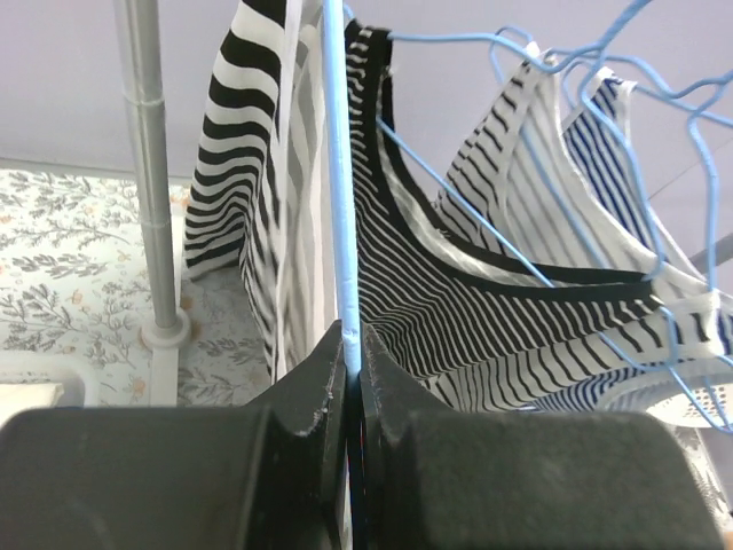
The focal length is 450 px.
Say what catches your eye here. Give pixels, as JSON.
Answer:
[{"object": "pale blue wire hanger", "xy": [336, 172]}]

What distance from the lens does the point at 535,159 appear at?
41.5 centimetres

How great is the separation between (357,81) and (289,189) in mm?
169

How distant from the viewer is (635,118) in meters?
0.711

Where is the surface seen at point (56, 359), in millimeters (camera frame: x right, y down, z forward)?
(-290, 77, 428)

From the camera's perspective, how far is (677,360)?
0.309 m

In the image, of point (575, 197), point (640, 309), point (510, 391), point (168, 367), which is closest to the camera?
point (640, 309)

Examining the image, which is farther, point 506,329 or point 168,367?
point 168,367

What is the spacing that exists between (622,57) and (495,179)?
1.004 feet

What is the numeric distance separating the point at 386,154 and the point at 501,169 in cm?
14.9

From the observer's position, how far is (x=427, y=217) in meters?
0.404

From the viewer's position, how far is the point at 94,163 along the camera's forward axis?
0.654 metres

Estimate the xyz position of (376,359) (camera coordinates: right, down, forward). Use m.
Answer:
(0.004, 0.019, 0.106)

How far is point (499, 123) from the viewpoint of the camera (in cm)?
44.8

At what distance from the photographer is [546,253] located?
0.418 meters

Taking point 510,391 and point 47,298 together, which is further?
point 47,298

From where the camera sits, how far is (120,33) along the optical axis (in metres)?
0.224

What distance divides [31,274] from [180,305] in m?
0.183
